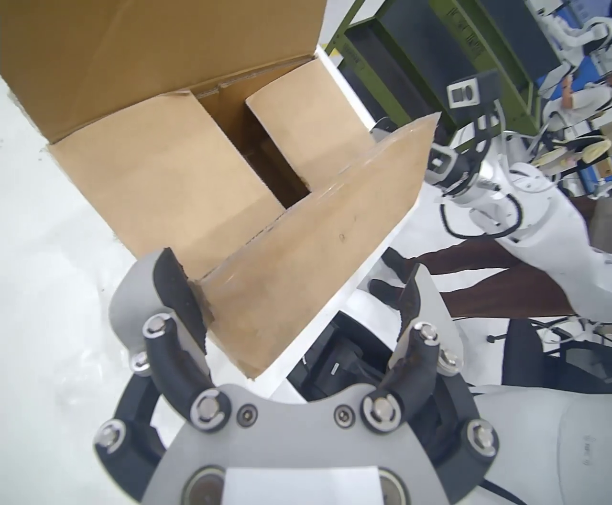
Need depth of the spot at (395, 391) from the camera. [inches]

2.6

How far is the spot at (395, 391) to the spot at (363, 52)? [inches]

48.4

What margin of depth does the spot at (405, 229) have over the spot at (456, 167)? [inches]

44.4

